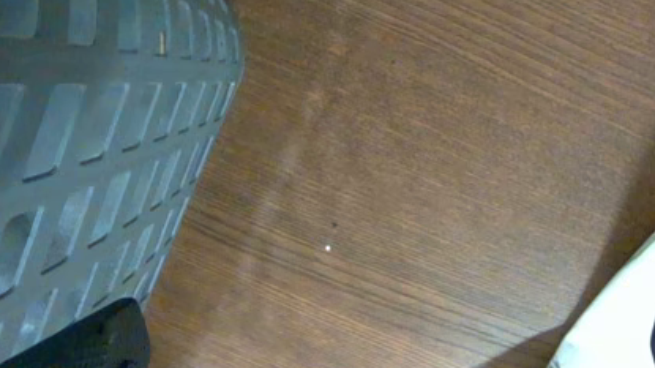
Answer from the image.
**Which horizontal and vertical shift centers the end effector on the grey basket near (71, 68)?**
Left 81 mm, up 33 mm.

